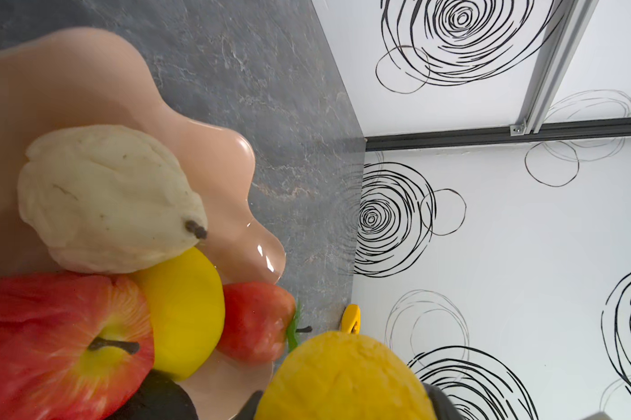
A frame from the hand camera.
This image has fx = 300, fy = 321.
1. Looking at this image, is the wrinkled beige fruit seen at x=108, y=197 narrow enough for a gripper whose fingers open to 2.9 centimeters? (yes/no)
no
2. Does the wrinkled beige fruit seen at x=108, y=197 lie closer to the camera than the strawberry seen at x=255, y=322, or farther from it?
closer
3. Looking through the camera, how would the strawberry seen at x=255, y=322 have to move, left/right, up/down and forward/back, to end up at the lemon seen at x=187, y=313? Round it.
left: 3 centimeters, then up: 2 centimeters, then back: 4 centimeters
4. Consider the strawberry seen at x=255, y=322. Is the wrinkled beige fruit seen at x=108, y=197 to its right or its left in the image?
left
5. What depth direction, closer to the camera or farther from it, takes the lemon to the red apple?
closer
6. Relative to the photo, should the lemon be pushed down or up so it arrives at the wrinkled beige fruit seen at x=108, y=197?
up
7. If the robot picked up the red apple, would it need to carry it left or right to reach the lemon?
right
